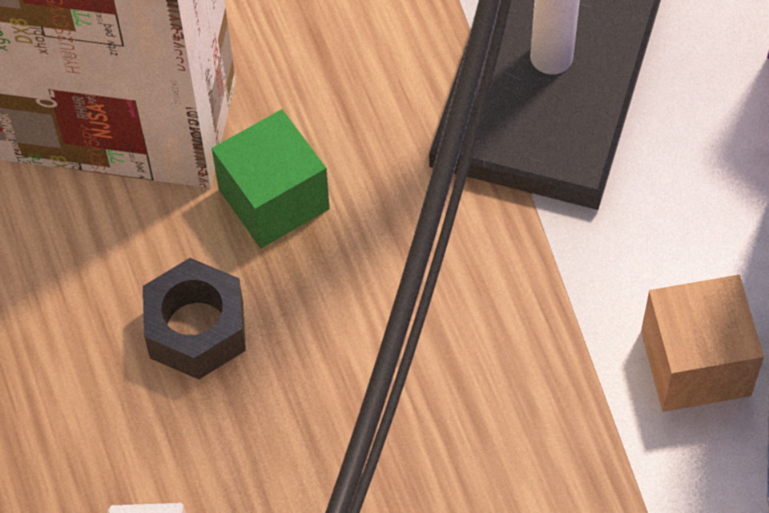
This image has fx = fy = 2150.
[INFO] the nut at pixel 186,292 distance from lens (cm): 86
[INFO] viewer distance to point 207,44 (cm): 84
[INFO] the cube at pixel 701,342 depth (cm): 82
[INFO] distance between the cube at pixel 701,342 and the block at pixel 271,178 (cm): 18
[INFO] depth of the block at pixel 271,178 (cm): 86
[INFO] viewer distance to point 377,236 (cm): 88
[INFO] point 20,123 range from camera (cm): 87
